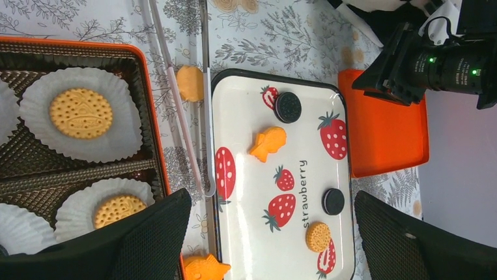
Poking the golden cookie at (81, 113) so it drifts toward the black cookie at (288, 104): left or right side, as the camera sees it? Return JSON. Answer: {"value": "left"}
Cutting a taut straight cable from the camera to each object, which object, the black cookie at (288, 104) or the golden cookie at (81, 113), gets the longer cable? Return JSON. Answer: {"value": "the black cookie"}
Picture this frame reflected across its horizontal center line. On which side of the black cookie at (288, 104), right or left, does the golden cookie at (81, 113) land? Return JSON. Answer: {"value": "left"}
Cutting a taut straight cable from the camera to each object, which object, the golden cookie at (81, 113) or the black cookie at (288, 104), gets the longer cable? Return JSON. Answer: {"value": "the black cookie"}
